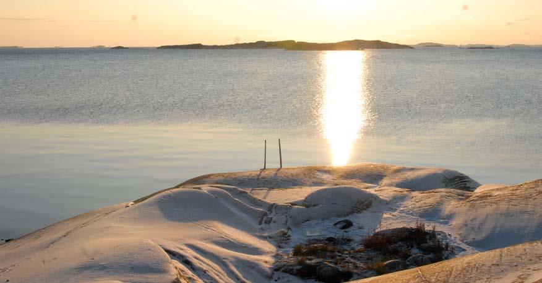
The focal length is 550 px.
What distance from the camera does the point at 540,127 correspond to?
36.4m

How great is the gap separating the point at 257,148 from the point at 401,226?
15883 millimetres

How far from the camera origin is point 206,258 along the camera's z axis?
1228 centimetres

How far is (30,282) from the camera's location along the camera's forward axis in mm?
9961

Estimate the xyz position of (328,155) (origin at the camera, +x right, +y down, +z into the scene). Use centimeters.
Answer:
(303, 71, 2902)

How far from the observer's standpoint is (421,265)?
1282 cm

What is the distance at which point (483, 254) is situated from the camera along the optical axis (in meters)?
10.5

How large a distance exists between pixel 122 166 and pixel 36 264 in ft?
50.7

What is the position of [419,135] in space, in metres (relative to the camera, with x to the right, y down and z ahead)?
(9.27, -0.35, 34.69)

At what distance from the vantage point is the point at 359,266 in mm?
13000

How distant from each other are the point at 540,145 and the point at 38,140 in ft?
95.1

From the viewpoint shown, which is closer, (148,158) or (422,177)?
(422,177)

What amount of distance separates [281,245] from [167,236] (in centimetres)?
313

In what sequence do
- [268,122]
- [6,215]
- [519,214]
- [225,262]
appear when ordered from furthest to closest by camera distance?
1. [268,122]
2. [6,215]
3. [519,214]
4. [225,262]

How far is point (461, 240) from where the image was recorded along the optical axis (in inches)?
572

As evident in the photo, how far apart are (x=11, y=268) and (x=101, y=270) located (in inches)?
128

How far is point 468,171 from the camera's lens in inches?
1005

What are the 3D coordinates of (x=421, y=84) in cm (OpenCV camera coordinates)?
(1968, -744, 7244)

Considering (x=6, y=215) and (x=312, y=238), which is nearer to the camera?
(x=312, y=238)

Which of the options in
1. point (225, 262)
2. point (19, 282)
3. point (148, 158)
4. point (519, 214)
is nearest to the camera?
point (19, 282)

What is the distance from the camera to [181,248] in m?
12.2

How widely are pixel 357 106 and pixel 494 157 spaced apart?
21.8 metres

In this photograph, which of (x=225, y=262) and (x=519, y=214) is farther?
(x=519, y=214)
